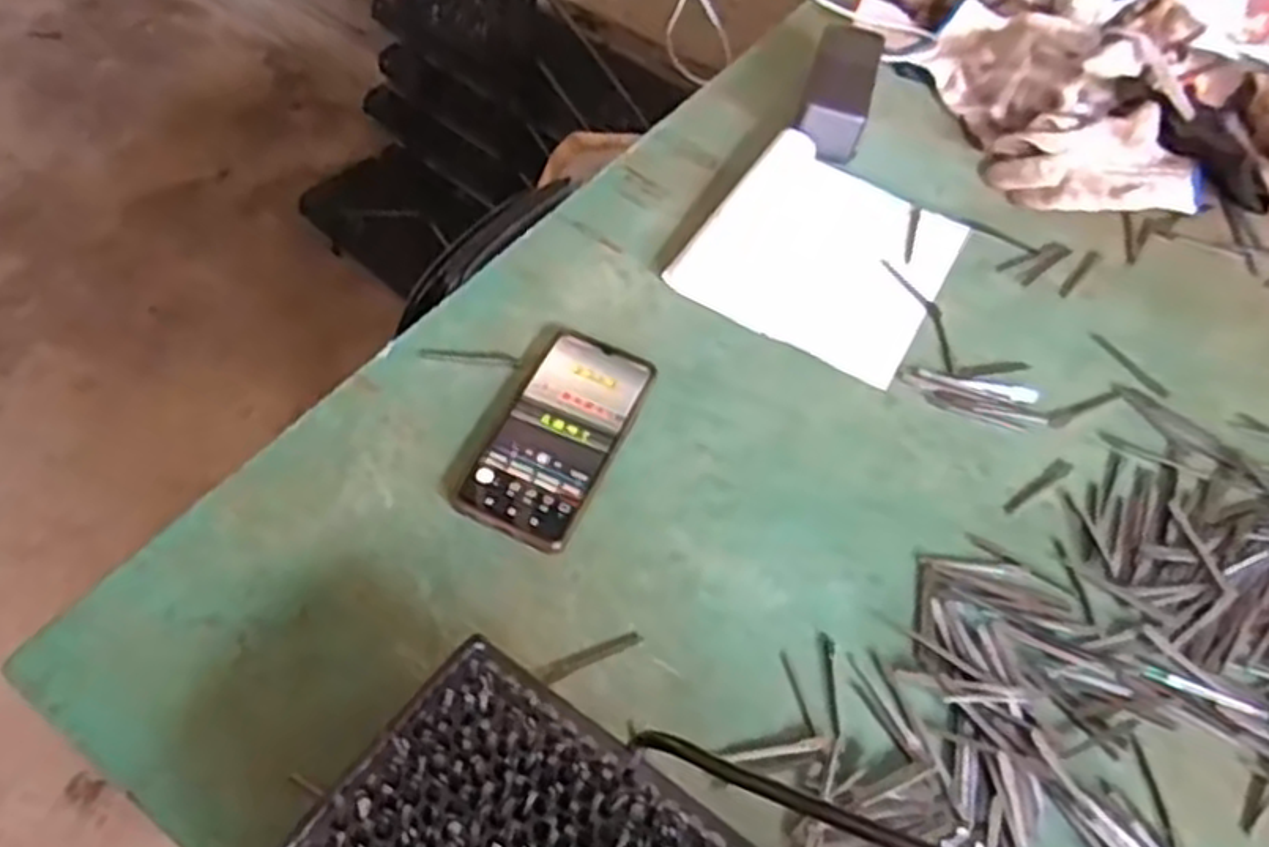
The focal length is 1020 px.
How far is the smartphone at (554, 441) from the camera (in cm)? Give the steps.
Edge pixels: (605, 344), (503, 531)
Real span parallel to the image plane: about 13.7 cm
Span in the image = sqrt((605 - 503)^2 + (531 - 344)^2) = 213 px
Distance = focal length * real span / span in the image = 1020 * 13.7 / 213 = 65.6 cm
